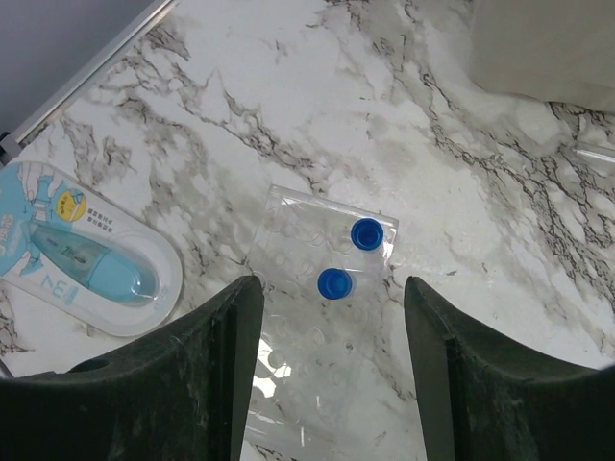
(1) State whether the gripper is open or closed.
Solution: The gripper is open.
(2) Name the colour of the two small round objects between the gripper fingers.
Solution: The two small round objects are blue.
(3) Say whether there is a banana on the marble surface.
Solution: No, there isn't.
(4) The rigid blister pack at (71,250) farther than point (602,97) by (inches)?
Solution: The rigid blister pack at (71,250) sits 2 inches further back.
